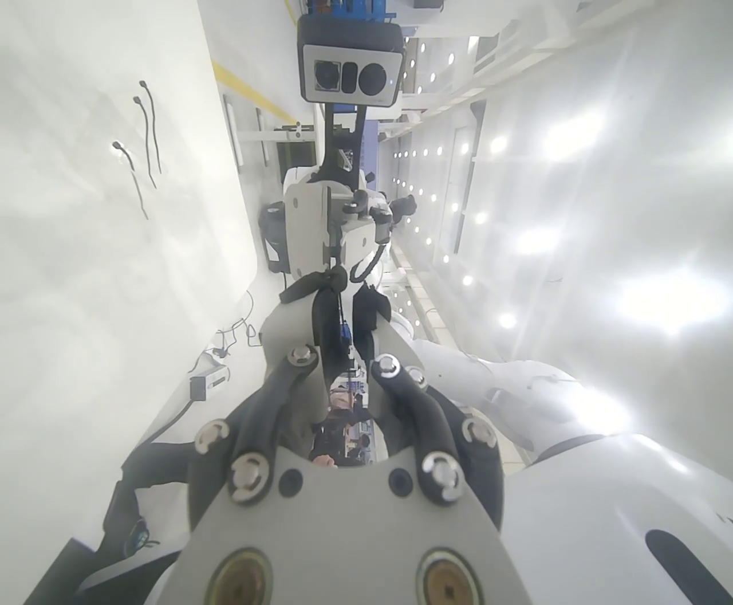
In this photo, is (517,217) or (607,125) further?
(517,217)

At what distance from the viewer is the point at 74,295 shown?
0.217m

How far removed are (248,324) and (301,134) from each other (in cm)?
154.6

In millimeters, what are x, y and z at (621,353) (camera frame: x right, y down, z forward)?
(3403, 674, 3235)

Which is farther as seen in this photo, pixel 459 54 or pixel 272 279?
pixel 459 54

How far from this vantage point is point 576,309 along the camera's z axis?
3.679 m

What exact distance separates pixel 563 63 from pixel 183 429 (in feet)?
20.351

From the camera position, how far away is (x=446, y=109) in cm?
565.9

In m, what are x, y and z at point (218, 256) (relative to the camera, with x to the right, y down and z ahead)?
(-0.235, -0.076, 0.447)

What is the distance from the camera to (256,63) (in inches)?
94.41

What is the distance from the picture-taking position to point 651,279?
296.8 centimetres

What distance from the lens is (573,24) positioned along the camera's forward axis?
3445mm

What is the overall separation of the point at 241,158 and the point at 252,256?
6.125 ft

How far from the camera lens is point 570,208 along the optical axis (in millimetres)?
3687

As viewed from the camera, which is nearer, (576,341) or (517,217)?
(576,341)

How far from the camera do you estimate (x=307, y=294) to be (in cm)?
11.8

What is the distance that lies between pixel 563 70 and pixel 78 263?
19.165 ft

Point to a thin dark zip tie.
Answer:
[154,132]
